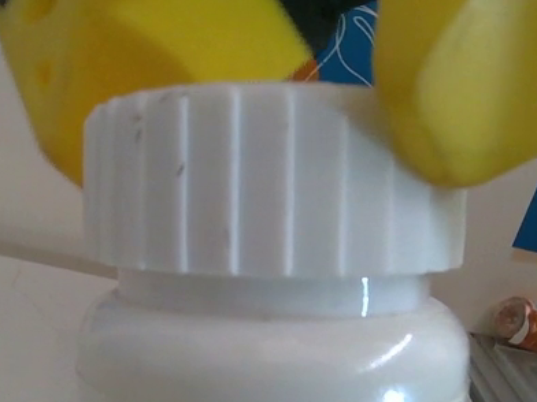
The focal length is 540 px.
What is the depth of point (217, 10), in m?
0.088
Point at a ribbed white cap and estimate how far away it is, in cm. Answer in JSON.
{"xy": [252, 179], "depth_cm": 4.4}
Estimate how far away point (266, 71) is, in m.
0.099
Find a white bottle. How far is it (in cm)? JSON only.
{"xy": [273, 364], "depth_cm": 4.6}
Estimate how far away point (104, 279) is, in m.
0.613
